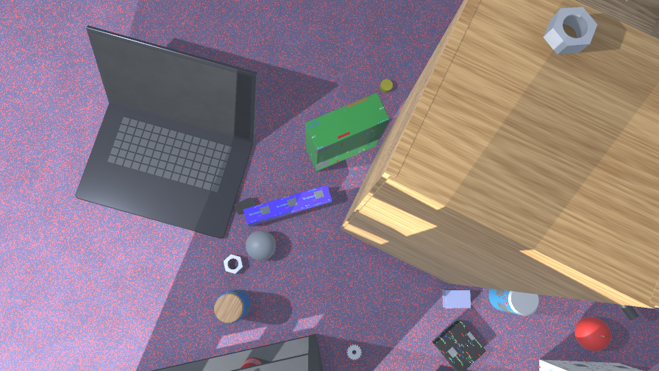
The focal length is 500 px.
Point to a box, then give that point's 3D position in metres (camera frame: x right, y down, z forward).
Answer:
[287,205], at (-0.093, 0.045, 1.106)

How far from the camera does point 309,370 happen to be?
732 mm

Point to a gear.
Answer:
(355, 355)

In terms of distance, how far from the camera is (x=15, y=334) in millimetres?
1085

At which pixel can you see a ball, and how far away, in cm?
(260,245), 107.1 cm

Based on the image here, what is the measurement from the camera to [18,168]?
1.143 meters

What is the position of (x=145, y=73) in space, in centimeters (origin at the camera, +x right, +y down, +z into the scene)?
(-38.9, -23.8, 105.4)

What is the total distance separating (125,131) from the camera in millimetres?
1154

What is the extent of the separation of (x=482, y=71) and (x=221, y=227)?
2.557 ft

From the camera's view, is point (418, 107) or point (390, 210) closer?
point (418, 107)

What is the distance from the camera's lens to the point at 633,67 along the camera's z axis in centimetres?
49.6

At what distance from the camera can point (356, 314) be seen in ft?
3.675

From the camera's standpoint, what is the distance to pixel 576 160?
478 millimetres

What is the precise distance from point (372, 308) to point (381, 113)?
446 mm

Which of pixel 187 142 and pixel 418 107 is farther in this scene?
pixel 187 142

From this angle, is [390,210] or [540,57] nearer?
[540,57]

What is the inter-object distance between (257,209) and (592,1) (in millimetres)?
735

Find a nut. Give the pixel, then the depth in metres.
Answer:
[229, 260], 1.109 metres

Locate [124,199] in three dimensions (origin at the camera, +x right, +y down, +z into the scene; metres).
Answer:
(-0.466, 0.033, 1.129)

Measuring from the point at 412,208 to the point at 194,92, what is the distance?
26.96 inches

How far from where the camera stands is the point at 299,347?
3.569 feet
